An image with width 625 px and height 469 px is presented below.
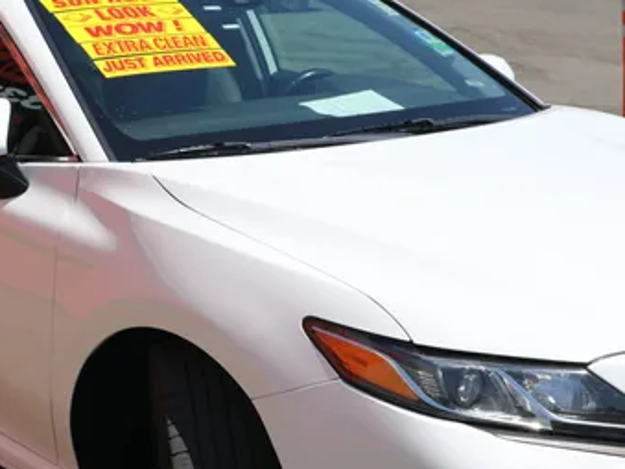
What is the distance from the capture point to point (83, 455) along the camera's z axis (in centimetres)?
302

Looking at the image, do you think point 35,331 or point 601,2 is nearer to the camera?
point 35,331

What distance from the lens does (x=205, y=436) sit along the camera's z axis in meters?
2.62

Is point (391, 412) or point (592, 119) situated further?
point (592, 119)

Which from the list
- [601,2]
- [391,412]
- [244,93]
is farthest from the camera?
[601,2]

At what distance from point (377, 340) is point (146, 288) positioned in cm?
56

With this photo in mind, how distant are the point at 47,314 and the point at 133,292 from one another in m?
0.32

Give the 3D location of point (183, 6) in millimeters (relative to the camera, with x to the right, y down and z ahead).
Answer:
(-345, -606, 3583)

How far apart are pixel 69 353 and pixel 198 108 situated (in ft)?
2.40

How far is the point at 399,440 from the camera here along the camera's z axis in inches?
91.3

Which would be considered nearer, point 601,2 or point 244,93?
point 244,93

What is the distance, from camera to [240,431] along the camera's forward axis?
2.60 m

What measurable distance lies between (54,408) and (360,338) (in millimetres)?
934

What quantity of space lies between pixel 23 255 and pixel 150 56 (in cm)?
63

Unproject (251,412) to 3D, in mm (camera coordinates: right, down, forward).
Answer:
(-120, 350, 2597)

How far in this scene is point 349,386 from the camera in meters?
2.38

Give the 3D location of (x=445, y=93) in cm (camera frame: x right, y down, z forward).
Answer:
(37, -39, 372)

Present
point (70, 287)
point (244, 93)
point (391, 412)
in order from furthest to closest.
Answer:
point (244, 93)
point (70, 287)
point (391, 412)

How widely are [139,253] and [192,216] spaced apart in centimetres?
14

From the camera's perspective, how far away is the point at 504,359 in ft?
7.72

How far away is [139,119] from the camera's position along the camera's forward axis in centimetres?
316

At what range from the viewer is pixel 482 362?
235 centimetres

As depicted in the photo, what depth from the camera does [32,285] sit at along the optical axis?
9.83ft
